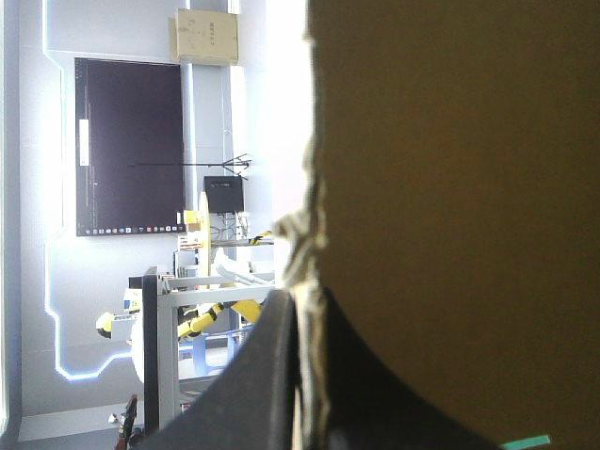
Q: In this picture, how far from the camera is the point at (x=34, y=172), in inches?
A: 206.0 in
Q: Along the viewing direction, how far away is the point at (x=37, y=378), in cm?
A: 540.1 cm
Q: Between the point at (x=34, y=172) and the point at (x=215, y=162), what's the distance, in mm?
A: 2008 mm
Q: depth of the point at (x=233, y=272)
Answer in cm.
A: 241.2 cm
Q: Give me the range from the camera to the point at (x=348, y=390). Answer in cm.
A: 7.5 cm
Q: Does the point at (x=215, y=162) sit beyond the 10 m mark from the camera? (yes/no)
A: No
